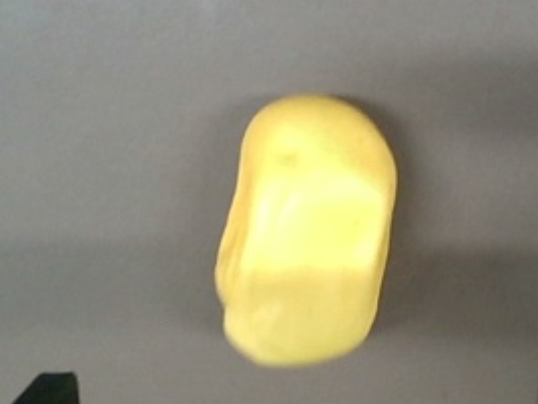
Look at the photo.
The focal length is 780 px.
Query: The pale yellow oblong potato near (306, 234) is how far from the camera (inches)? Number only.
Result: 10.1
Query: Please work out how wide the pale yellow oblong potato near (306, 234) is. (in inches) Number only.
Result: 2.2
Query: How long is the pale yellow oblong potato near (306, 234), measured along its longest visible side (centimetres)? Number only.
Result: 9.3
